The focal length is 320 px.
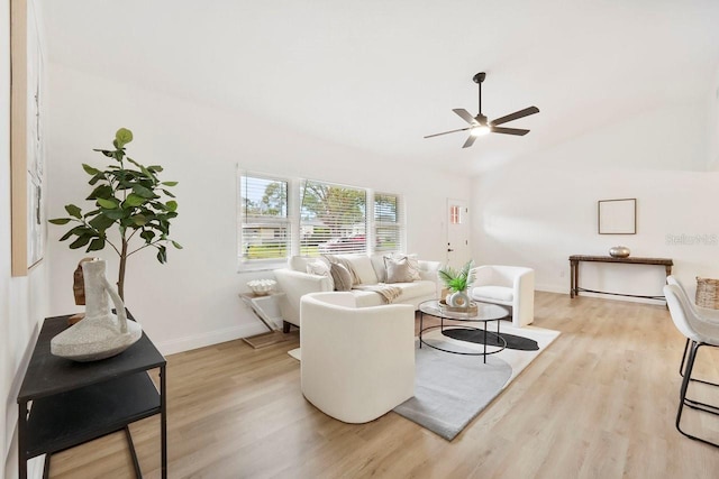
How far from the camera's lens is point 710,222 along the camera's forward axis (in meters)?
4.82

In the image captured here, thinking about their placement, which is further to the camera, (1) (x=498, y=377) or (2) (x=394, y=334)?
(1) (x=498, y=377)

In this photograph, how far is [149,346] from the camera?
1440mm

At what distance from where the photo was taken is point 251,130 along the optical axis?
3699 mm

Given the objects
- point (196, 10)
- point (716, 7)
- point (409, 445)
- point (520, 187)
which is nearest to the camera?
point (409, 445)

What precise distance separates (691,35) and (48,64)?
19.6 feet

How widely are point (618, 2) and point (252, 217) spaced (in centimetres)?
407

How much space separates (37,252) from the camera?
1.61m

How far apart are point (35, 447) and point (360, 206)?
435 cm

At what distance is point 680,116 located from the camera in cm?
501

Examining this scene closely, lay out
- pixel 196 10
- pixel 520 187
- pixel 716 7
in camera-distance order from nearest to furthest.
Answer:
pixel 196 10, pixel 716 7, pixel 520 187

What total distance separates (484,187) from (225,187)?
5.76 meters

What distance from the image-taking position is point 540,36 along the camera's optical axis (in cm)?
302

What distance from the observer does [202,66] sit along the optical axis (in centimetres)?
275

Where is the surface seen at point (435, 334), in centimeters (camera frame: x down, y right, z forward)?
(111, 88, 368)

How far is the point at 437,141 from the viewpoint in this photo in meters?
5.18

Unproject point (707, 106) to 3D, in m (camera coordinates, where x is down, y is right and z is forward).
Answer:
(-1.98, 5.15, 4.69)

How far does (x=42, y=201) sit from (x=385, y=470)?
2511 mm

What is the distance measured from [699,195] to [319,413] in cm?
645

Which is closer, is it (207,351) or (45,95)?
(45,95)

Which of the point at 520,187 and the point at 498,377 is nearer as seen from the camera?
the point at 498,377

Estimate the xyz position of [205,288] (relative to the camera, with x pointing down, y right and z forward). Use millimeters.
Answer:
(521, -1628, 3338)

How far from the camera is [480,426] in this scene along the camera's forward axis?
76.9 inches
